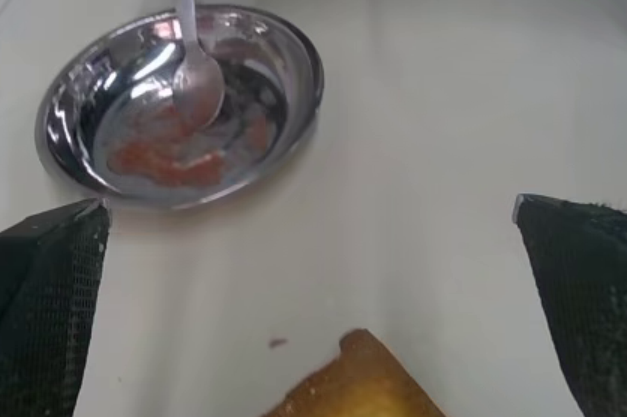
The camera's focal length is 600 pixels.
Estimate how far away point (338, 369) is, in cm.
19.0
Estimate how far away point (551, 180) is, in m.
0.25
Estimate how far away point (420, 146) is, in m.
0.27
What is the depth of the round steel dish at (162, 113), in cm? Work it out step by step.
Actual size ≈ 13.9 cm
Opposite edges: (38, 149), (322, 68)
Apparent size = √((322 - 38)² + (149 - 68)²) = 295 px
Distance = focal length × actual size / apparent size = 600 × 13.9 / 295 = 28.3 cm
